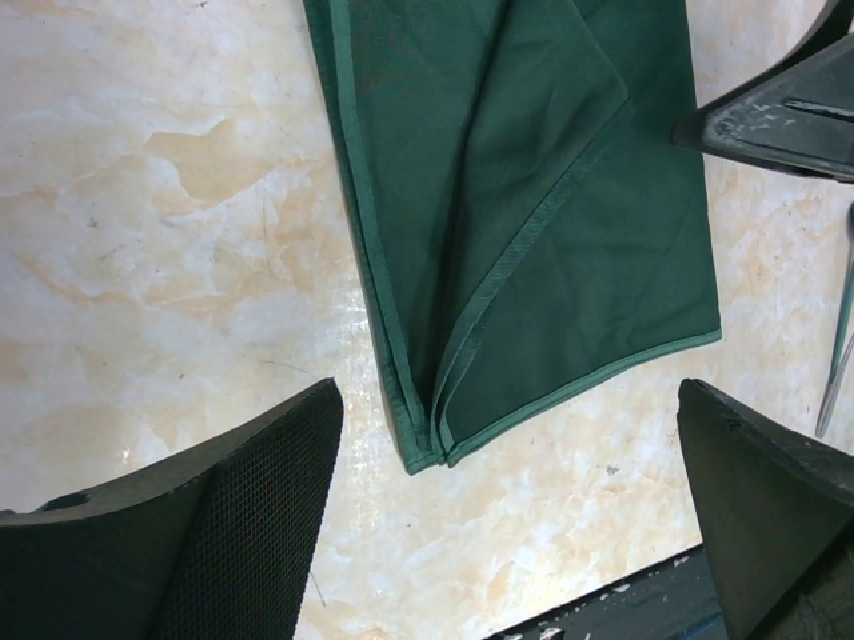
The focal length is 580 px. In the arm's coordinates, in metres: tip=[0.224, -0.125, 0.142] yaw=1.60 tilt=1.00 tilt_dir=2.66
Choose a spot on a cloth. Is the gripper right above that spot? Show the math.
Cloth: pixel (506, 100)
Where the gripper would land: (329, 353)
Error right in the image ≈ 0.091 m
Error up in the image ≈ 0.126 m
Image right, in the arm's axes = (cos(yaw), sin(yaw)) = (cos(1.60), sin(1.60)) = (-0.029, 1.000)
Image up, in the arm's axes = (-sin(yaw), cos(yaw)) = (-1.000, -0.029)
Move = error right × image right + error up × image up = 0.091 × (-0.029, 1.000) + 0.126 × (-1.000, -0.029) = (-0.129, 0.087) m
Target = tip + move = (0.224, -0.125) + (-0.129, 0.087) = (0.095, -0.038) m
Distance to move = √((-0.129)² + 0.087²) = 0.156 m
Lined up (within 0.02 m)? 0.156 ≥ 0.02, so no
